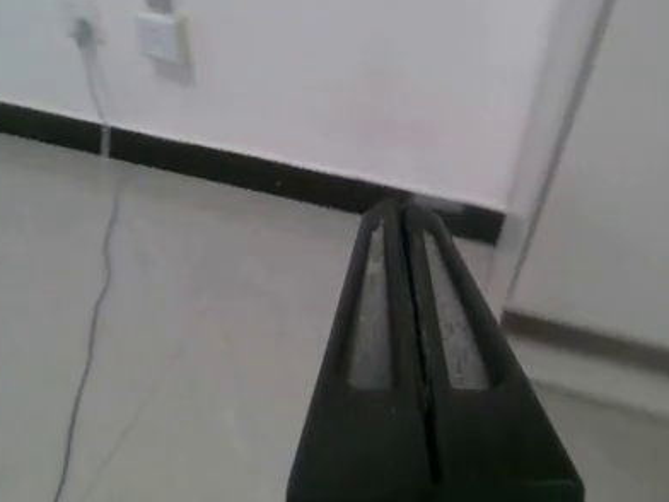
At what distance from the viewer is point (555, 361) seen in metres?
0.63

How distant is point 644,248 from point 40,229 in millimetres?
751

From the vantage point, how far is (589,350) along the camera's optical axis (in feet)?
2.06

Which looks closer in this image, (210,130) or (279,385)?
(279,385)

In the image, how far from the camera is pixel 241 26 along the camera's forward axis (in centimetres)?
69.0

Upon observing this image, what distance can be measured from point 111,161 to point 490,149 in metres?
0.58

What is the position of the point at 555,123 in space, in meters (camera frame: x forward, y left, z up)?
(0.427, -0.172, 0.099)

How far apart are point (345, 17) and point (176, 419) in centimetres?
48.8

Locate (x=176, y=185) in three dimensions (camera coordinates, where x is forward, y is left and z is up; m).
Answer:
(0.854, 0.240, 0.100)

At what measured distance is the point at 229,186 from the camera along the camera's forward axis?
85.1 centimetres

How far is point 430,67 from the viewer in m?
0.65

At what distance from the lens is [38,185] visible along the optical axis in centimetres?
85.3

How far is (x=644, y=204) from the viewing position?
43.4 centimetres

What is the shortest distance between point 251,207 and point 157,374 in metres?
0.28

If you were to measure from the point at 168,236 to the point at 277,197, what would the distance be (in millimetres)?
166

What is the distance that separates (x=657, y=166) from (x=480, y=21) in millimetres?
280

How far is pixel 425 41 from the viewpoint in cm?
63.2

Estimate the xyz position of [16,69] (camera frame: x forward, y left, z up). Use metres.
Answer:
(0.848, 0.481, 0.275)

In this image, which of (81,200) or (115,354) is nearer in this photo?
(115,354)

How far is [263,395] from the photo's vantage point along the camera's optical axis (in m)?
0.62

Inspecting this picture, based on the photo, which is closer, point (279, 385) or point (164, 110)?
point (279, 385)
